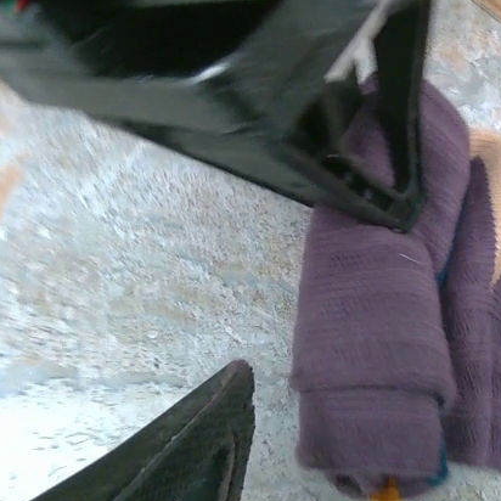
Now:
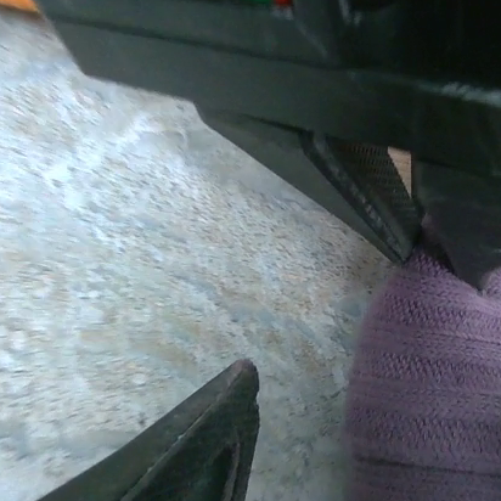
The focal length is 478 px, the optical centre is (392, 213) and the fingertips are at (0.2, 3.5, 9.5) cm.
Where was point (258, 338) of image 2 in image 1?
[245, 297]
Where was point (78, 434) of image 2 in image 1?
[112, 374]
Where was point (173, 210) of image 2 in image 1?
[171, 205]
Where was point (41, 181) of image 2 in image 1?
[76, 199]
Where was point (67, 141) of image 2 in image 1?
[91, 166]
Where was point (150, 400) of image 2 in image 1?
[161, 349]
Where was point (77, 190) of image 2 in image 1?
[100, 201]
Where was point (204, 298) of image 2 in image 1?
[200, 270]
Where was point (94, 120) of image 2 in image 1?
[109, 147]
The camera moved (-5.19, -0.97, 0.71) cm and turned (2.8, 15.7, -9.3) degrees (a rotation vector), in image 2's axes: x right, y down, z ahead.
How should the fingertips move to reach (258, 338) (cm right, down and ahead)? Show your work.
In image 1: (245, 297)
Lens distortion: small
With the camera's turn undone = (245, 297) rotated by (-2.8, -15.7, 9.3) degrees = (66, 295)
Shift in x = 66 - 258 = -192 px
Pixels from centre = 66 - 392 = -326 px
Depth = (focal length × move right - pixels from centre × move ahead) / shift = (478 × (-5.19) - (-326) × 0.71) / (-192) = (-2480.82 - (-231.46)) / (-192) = -2249.36 / (-192) = 11.7 cm
Right of the camera = (x - centre x) × depth / focal length = (258 - 392) × 11.7 / 478 = -3.3 cm
Down from the camera = (y - centre y) × depth / focal length = (338 - 213) × 11.7 / 478 = 3.1 cm
From the fingertips = (right, down, depth) - fingertips = (-3.3, 3.1, 11.7) - (0.2, 3.5, 9.5) = (-3.5, -0.4, 2.2) cm
Would the fingertips close on that exact spot? no
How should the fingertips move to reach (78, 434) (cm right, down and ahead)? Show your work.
In image 1: (112, 374)
Lens distortion: small
With the camera's turn undone = (112, 374) rotated by (-2.8, -15.7, 9.3) degrees = (-146, 372)
Shift in x = -146 - 78 = -224 px
Pixels from centre = -146 - 392 = -538 px
Depth = (focal length × move right - pixels from centre × move ahead) / shift = (478 × (-5.19) - (-538) × 0.71) / (-224) = (-2480.82 - (-381.98)) / (-224) = -2098.84 / (-224) = 9.4 cm
Right of the camera ≈ -6.3 cm
Down from the camera ≈ 4.4 cm
From the fingertips = (right, down, depth) - fingertips = (-6.3, 4.4, 9.4) - (0.2, 3.5, 9.5) = (-6.5, 0.9, -0.1) cm
Would the fingertips close on that exact spot? no
